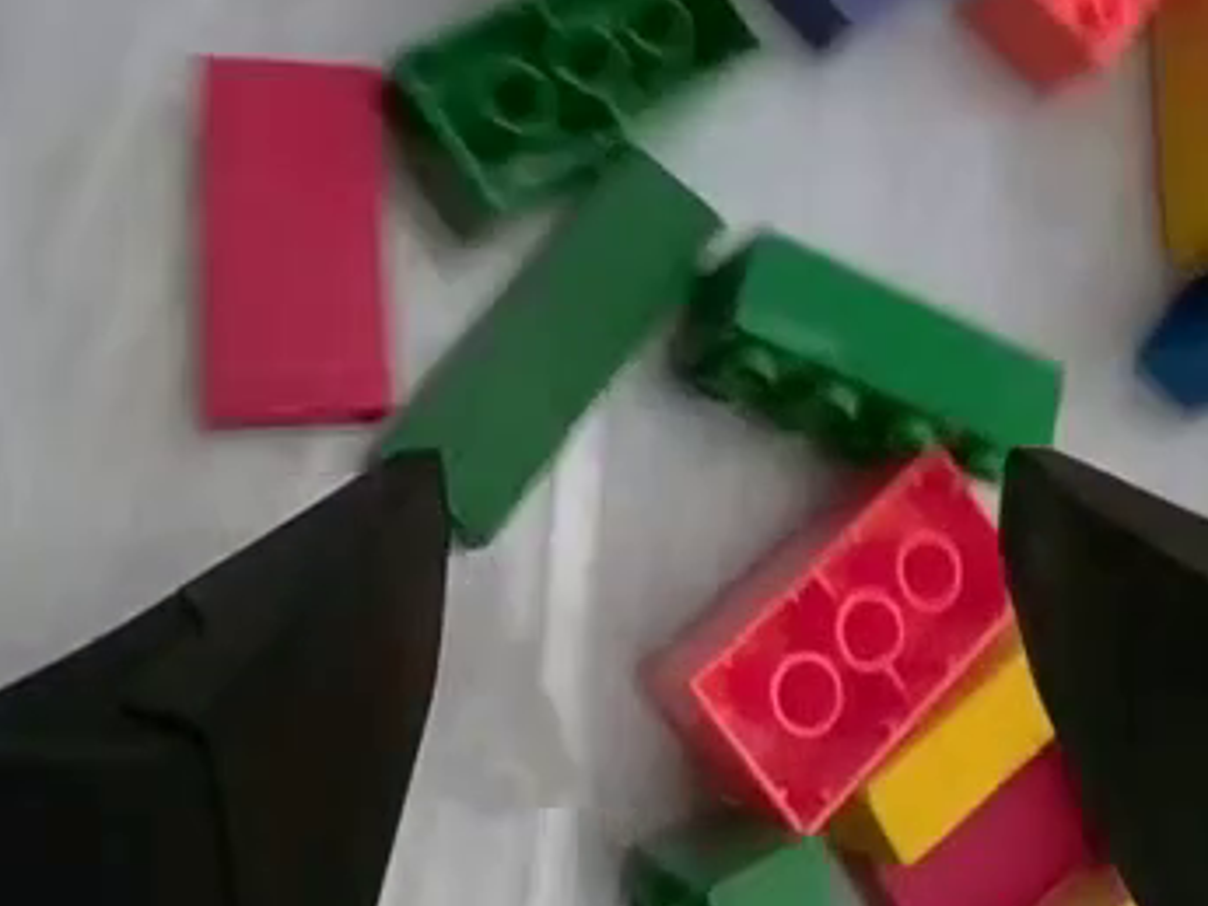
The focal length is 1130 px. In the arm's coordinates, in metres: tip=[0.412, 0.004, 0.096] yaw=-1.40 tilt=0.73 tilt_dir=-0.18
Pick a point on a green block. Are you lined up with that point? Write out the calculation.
Green block: pixel (600, 285)
Spot straight below the gripper: (504, 592)
Error right in the picture ≈ 0.013 m
Error up in the picture ≈ 0.053 m
Picture right, in the arm's axes = (cos(yaw), sin(yaw)) = (cos(-1.40), sin(-1.40)) = (0.170, -0.985)
Picture up, in the arm's axes = (-sin(yaw), cos(yaw)) = (0.985, 0.170)
Move = error right × picture right + error up × picture up = 0.013 × (0.170, -0.985) + 0.053 × (0.985, 0.170) = (0.054, -0.004) m
Goal = tip + move = (0.412, 0.004) + (0.054, -0.004) = (0.466, 0.000) m
Length of the move = √(0.054² + (-0.004)²) = 0.054 m
Lined up (within 0.02 m)? 0.054 ≥ 0.02, so no
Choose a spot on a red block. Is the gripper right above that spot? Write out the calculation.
Red block: pixel (292, 176)
Spot straight below the gripper: (504, 592)
Error right in the picture ≈ -0.042 m
Error up in the picture ≈ 0.065 m
Picture right, in the arm's axes = (cos(yaw), sin(yaw)) = (cos(-1.40), sin(-1.40)) = (0.170, -0.985)
Picture up, in the arm's axes = (-sin(yaw), cos(yaw)) = (0.985, 0.170)
Move = error right × picture right + error up × picture up = -0.042 × (0.170, -0.985) + 0.065 × (0.985, 0.170) = (0.057, 0.052) m
Goal = tip + move = (0.412, 0.004) + (0.057, 0.052) = (0.469, 0.056) m
Length of the move = √(0.057² + 0.052²) = 0.077 m
Lined up (within 0.02 m)? 0.077 ≥ 0.02, so no
